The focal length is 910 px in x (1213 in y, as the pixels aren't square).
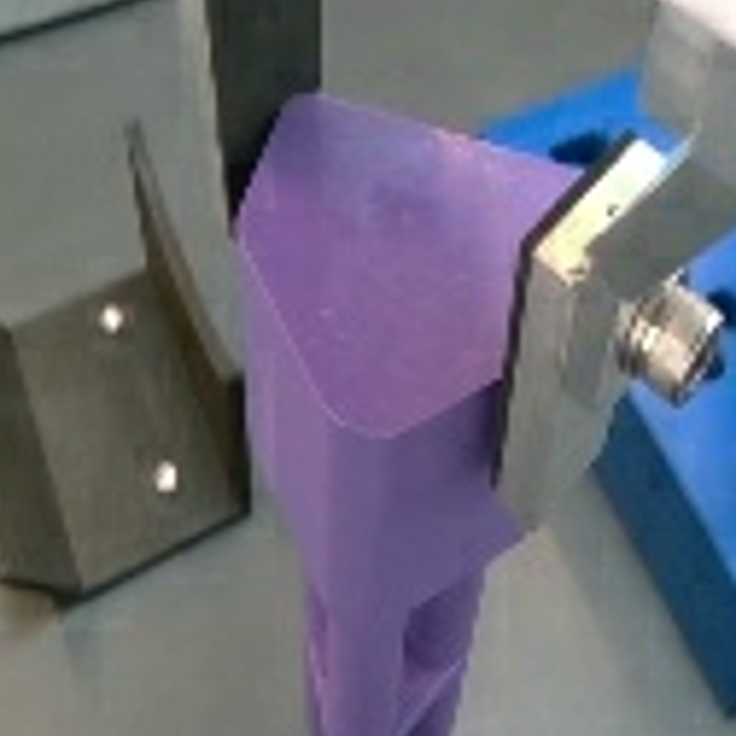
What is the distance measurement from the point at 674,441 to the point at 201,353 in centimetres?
19.4

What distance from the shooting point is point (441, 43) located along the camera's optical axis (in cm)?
56.5

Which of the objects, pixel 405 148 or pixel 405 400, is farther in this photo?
pixel 405 148

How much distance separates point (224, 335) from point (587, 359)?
0.351 meters

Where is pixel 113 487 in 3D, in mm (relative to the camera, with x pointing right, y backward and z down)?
(-111, -395, 40)

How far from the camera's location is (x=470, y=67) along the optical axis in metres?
0.555

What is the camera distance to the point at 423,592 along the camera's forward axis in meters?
0.155

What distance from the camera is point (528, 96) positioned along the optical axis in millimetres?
546

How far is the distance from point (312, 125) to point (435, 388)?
0.047 metres

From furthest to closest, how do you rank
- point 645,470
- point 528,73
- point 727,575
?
point 528,73, point 645,470, point 727,575

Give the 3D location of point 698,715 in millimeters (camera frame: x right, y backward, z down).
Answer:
(135, -365, 107)

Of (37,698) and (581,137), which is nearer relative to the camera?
(37,698)

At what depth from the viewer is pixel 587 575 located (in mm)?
394

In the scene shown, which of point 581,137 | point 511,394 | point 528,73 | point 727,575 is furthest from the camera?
point 528,73

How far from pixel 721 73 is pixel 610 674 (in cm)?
31.2

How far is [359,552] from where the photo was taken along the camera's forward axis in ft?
0.458

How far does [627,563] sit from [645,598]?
1.4cm

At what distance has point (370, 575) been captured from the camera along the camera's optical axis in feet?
0.472

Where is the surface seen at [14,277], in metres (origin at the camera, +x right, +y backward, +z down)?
(-0.178, -0.459, -0.034)

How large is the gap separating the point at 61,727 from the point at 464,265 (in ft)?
0.907

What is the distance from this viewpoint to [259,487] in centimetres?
40.7

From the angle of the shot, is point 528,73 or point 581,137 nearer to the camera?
point 581,137

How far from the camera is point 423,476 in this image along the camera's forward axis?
13.2 centimetres
